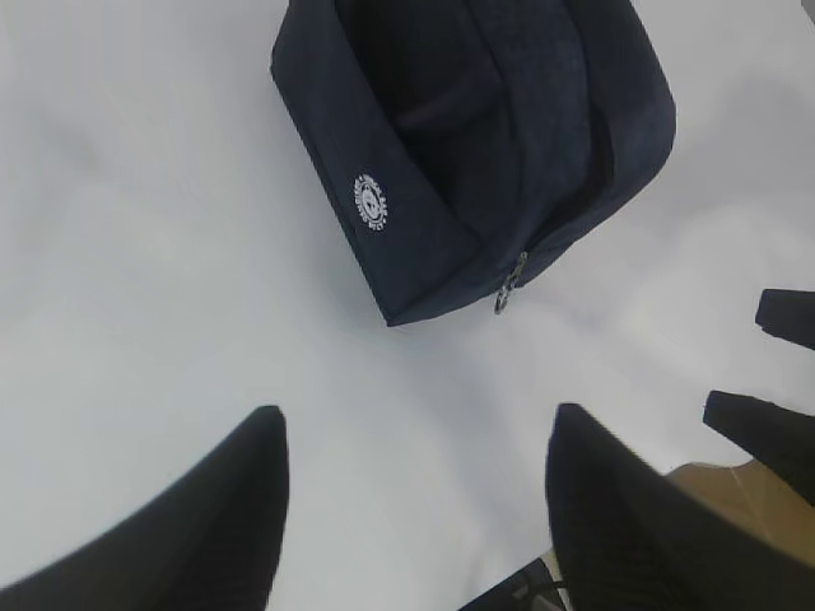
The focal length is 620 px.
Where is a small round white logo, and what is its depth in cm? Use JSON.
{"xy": [369, 197], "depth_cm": 36.9}
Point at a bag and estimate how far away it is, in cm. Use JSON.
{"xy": [476, 133], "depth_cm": 28.8}
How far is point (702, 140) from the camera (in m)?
0.566
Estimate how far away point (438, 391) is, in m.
0.419
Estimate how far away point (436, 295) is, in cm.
36.1
